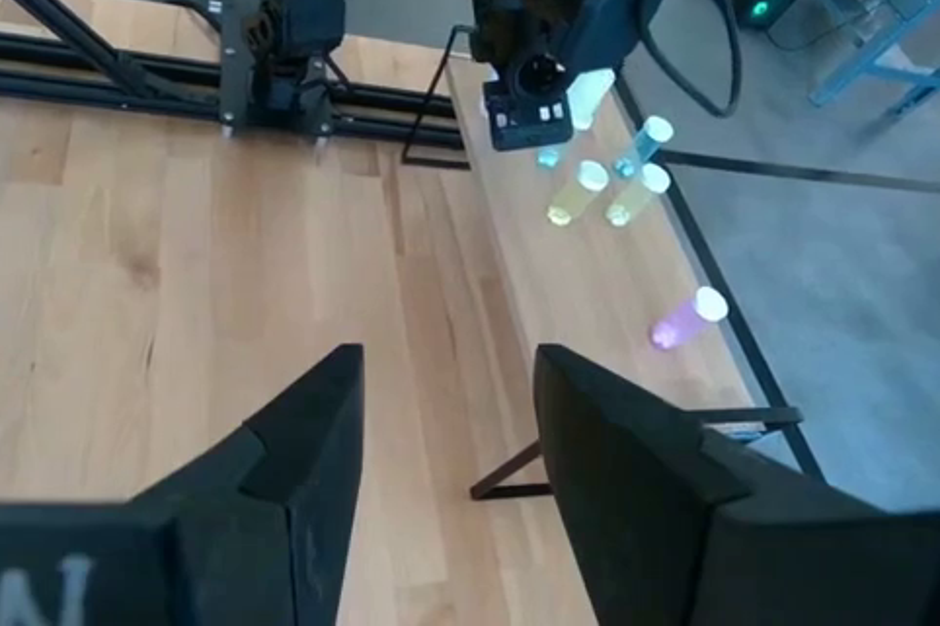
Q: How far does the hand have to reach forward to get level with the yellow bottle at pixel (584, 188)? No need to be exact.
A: About 41 cm
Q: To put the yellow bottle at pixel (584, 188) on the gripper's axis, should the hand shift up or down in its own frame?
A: Down
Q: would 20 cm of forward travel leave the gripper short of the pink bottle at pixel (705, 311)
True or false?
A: True
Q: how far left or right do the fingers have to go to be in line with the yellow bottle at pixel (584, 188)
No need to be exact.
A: Right 16 cm
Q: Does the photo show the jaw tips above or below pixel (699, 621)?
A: Above
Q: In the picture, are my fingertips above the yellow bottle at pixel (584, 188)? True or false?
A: False
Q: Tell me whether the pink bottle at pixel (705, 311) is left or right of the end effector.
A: Right
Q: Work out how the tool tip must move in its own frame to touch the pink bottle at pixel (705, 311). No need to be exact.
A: Right 23 cm; down 14 cm; forward 33 cm
